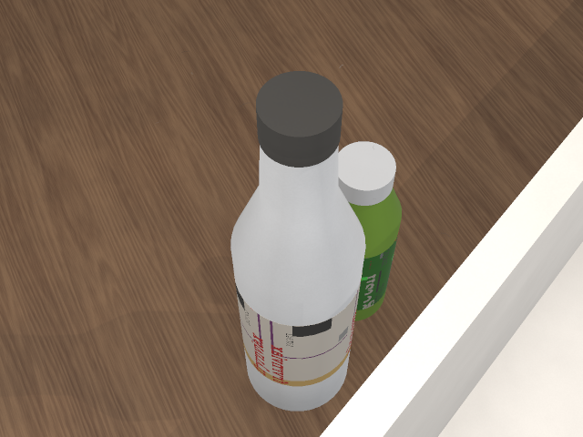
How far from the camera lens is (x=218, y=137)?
1.814ft

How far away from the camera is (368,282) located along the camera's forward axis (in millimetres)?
435

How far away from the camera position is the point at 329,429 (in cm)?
21.6

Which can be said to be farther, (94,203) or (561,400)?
(94,203)

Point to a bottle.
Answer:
(298, 248)

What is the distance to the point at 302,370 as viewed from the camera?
0.393 meters

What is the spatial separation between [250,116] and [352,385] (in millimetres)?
215

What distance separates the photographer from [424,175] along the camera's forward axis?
53.5 cm

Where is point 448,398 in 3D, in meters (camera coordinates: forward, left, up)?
(0.333, -0.067, -0.077)

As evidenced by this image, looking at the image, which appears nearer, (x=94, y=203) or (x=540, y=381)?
(x=540, y=381)

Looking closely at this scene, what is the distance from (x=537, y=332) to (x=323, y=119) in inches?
10.52

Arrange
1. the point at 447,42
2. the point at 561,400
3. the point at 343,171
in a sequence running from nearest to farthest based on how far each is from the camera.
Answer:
1. the point at 343,171
2. the point at 561,400
3. the point at 447,42

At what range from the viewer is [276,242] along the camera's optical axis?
31.1cm

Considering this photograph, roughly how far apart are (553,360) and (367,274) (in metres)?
0.129

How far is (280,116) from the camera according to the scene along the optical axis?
263 millimetres

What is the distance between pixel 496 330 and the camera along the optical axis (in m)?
0.334

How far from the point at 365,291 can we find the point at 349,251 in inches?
4.80

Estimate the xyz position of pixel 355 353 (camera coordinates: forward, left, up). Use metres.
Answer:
(0.463, -0.038, -0.081)
